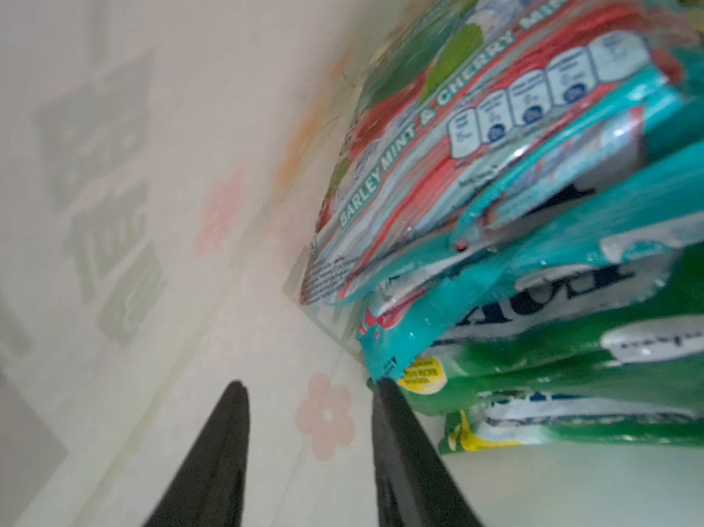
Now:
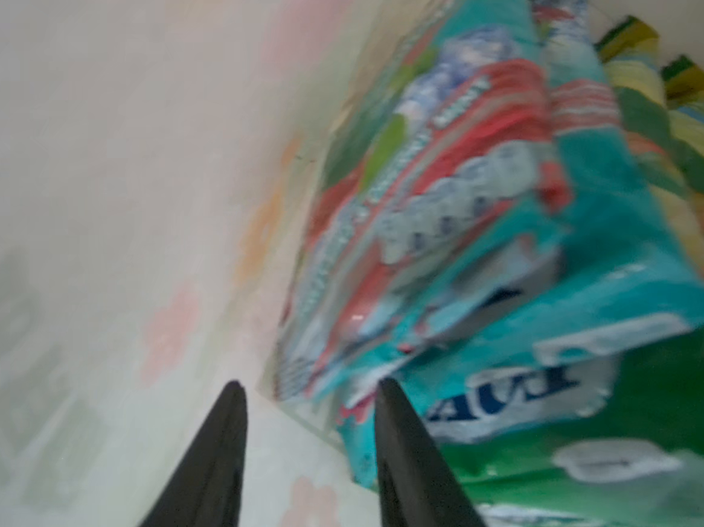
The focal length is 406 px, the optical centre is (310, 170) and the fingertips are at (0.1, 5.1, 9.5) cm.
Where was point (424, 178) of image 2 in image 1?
[508, 74]
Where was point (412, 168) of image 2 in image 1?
[491, 67]
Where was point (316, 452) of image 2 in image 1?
[335, 355]
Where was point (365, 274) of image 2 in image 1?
[428, 170]
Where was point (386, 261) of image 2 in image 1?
[456, 155]
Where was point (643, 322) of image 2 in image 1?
out of view
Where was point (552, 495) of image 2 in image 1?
[588, 379]
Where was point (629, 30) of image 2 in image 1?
out of view
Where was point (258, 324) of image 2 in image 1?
[287, 232]
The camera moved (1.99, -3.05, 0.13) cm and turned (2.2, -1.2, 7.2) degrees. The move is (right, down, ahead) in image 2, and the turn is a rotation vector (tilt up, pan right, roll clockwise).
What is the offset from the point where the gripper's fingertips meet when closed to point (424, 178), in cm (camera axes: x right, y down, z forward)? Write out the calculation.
Match in image 1: (508, 74)
Lens distortion: small
Without the rotation = (508, 74) rotated by (-2.2, 1.2, -7.2) degrees = (504, 65)
Parallax in y = 65 - 178 = -113 px
Pixels from centre = 65 - 170 = -105 px
Depth = (focal length * move down - pixels from centre * move ahead) / parallax = (406 * (-3.05) - (-105) * 0.13) / (-113) = (-1238.3 - (-13.65)) / (-113) = -1224.65 / (-113) = 10.8 cm
Right of the camera = (x - centre x) * depth / focal length = (424 - 310) * 10.8 / 406 = 3.0 cm
Down from the camera = (y - centre y) * depth / focal length = (178 - 170) * 10.8 / 406 = 0.2 cm
From the fingertips = (right, down, depth) - fingertips = (3.0, 0.2, 10.8) - (0.1, 5.1, 9.5) = (2.9, -4.9, 1.3) cm
Between the fingers? no
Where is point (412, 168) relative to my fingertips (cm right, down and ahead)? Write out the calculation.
Match in image 1: (491, 67)
Lens distortion: small
Without the rotation = (491, 67) rotated by (-2.2, 1.2, -7.2) degrees = (486, 60)
Parallax in y = 60 - 168 = -108 px
Pixels from centre = 60 - 170 = -110 px
Depth = (focal length * move down - pixels from centre * move ahead) / parallax = (406 * (-3.05) - (-110) * 0.13) / (-108) = (-1238.3 - (-14.3)) / (-108) = -1224 / (-108) = 11.3 cm
Right of the camera = (x - centre x) * depth / focal length = (412 - 310) * 11.3 / 406 = 2.8 cm
Down from the camera = (y - centre y) * depth / focal length = (168 - 170) * 11.3 / 406 = -0.1 cm
From the fingertips = (right, down, depth) - fingertips = (2.8, -0.1, 11.3) - (0.1, 5.1, 9.5) = (2.7, -5.2, 1.8) cm
Between the fingers? no
